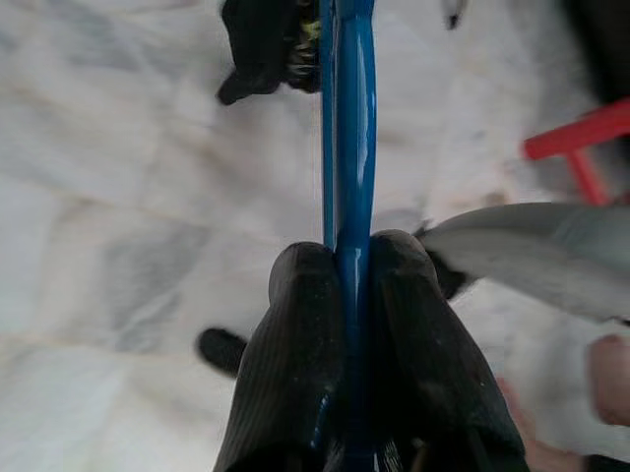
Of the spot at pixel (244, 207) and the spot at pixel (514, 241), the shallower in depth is the spot at pixel (514, 241).
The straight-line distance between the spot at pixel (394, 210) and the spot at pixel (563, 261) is 24.8 in.
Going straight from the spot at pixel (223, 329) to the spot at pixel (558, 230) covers 23.2 in.
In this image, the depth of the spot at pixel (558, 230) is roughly 12.4 in.
